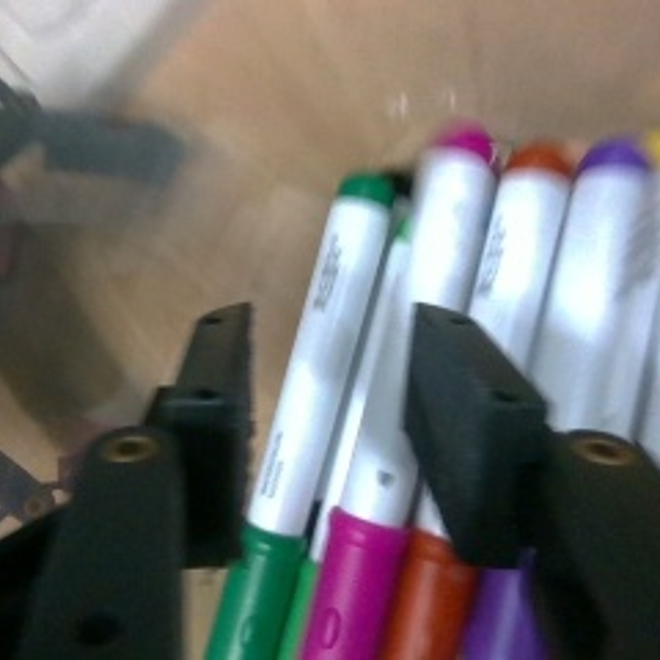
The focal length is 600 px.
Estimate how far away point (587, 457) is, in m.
0.070
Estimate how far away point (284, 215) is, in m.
0.189
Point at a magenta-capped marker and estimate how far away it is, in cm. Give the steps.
Position in the image: (367, 545)
Edge pixels: (319, 583), (389, 598)
Size in the image = sqrt((389 - 319)^2 + (598 - 583)^2) = 72 px
True size: about 1.5 cm
Distance = focal length * true size / size in the image = 600 * 1.5 / 72 = 12.5 cm
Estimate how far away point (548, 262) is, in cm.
14.3
